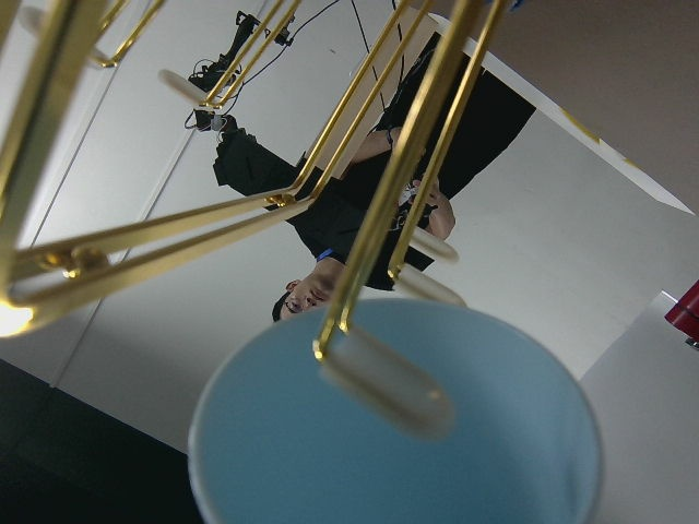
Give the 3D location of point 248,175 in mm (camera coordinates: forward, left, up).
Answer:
(1153, 230, 203)

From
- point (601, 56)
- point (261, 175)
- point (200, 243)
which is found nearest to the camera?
point (200, 243)

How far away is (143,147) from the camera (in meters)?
2.37

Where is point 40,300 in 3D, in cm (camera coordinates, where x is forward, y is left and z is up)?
(10.9, 6.7, -0.8)

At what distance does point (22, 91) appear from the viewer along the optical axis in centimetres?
10.1

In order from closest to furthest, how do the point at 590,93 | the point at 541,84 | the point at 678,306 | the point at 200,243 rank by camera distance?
the point at 200,243, the point at 590,93, the point at 541,84, the point at 678,306

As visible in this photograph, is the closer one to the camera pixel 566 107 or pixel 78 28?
pixel 78 28

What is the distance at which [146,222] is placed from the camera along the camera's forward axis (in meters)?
0.18

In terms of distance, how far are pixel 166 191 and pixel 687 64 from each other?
7.914 feet

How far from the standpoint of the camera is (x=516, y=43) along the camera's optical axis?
440 mm

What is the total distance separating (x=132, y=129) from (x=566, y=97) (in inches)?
88.96

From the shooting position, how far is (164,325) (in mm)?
2654

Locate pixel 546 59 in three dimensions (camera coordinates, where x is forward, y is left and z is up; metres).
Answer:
(0.432, -0.168, 0.175)

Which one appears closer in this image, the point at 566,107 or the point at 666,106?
the point at 666,106

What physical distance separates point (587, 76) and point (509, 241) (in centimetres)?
219.8

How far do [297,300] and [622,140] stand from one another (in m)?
1.29

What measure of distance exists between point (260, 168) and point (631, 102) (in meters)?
0.87

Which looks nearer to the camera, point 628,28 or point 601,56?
point 628,28

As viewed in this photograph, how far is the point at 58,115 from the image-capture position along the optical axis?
0.354 feet

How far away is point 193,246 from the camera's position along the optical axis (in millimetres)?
155

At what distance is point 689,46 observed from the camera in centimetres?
26.1

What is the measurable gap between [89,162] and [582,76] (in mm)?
2453

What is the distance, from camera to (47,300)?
11.0 cm
